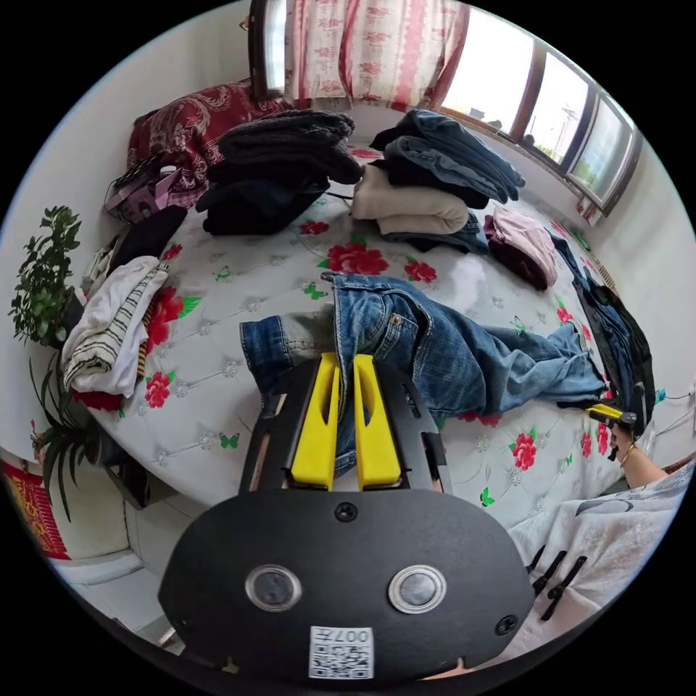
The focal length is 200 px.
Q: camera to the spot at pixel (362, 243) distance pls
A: 18.6 inches
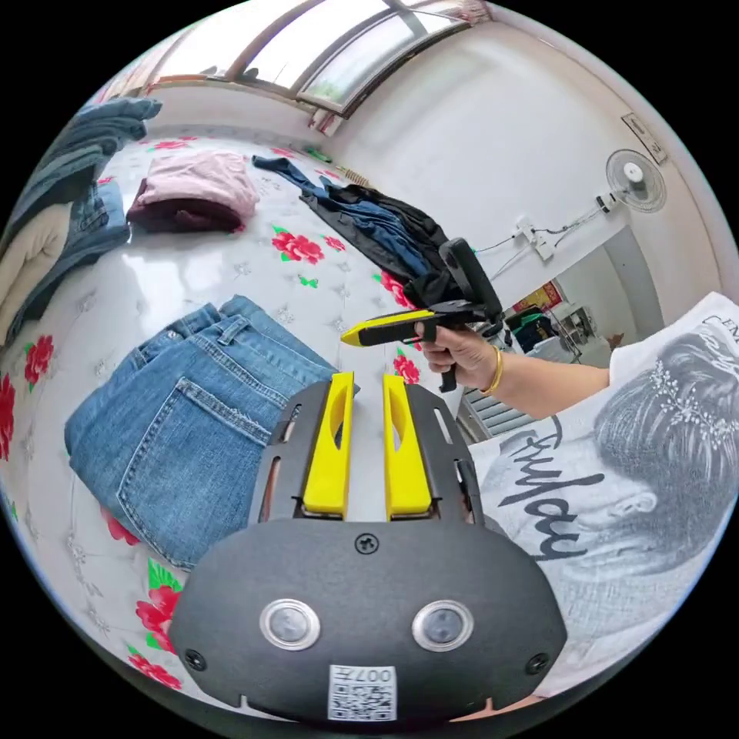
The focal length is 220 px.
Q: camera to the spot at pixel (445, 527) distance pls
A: 1.9 inches
